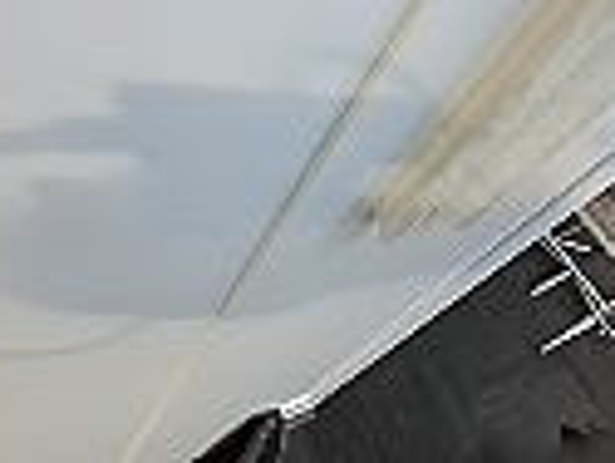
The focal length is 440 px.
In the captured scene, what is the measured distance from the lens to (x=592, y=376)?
1663 mm

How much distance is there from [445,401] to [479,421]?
5.18 inches

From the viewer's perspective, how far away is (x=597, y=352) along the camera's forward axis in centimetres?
177.5

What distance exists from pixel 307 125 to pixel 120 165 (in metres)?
0.086

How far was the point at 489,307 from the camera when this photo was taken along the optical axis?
1.668 m

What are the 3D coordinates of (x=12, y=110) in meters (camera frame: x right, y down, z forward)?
(-0.097, -0.040, 0.153)

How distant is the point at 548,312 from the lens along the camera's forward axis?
180.3cm

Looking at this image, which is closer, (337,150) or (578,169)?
(337,150)

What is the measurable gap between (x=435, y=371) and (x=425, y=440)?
22.9 centimetres

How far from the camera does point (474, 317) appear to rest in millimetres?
1597

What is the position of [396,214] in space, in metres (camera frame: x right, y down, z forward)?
(0.055, -0.011, 0.270)

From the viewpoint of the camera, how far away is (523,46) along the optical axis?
0.198m

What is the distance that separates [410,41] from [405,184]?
97mm

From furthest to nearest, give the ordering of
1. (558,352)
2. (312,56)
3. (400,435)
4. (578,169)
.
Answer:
(558,352) → (400,435) → (578,169) → (312,56)

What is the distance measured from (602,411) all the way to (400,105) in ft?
6.131

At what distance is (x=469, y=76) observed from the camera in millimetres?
221

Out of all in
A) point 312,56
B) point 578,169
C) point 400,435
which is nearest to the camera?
point 312,56

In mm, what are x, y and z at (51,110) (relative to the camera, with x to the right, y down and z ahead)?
(-87, -41, 158)

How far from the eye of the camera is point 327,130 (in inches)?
8.81

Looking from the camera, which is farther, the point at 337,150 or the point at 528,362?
the point at 528,362

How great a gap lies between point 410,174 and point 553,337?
5.880ft

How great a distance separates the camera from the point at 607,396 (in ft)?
5.337

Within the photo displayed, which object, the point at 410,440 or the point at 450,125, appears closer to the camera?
the point at 450,125
